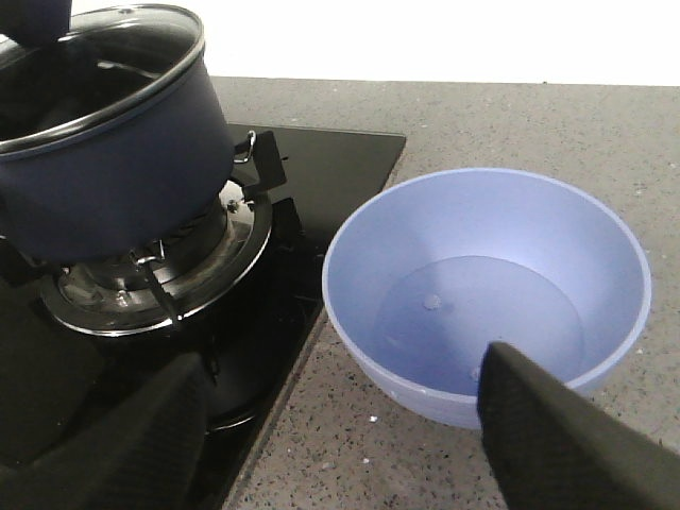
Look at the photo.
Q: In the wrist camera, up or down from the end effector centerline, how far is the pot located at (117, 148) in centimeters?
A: up: 2.2
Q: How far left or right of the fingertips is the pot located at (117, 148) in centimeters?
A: left: 11.5
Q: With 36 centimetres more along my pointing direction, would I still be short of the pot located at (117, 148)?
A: no
